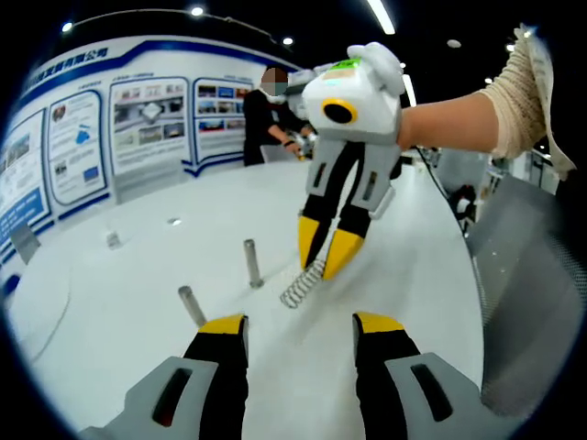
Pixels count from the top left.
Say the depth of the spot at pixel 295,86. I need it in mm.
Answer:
2176 millimeters
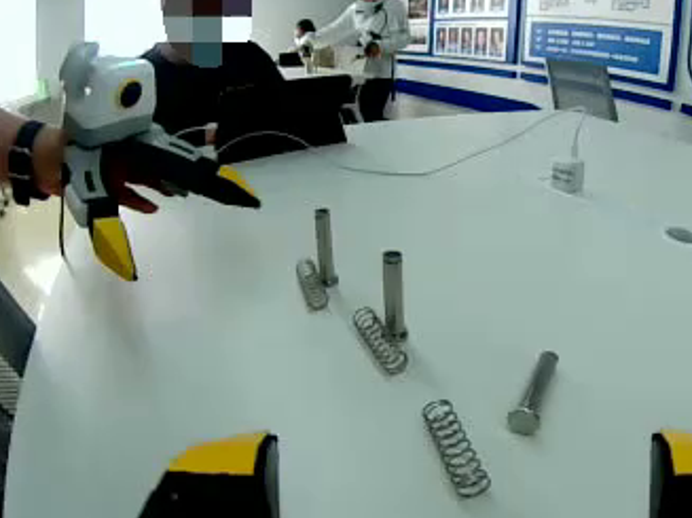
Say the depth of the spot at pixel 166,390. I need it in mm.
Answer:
244 millimeters
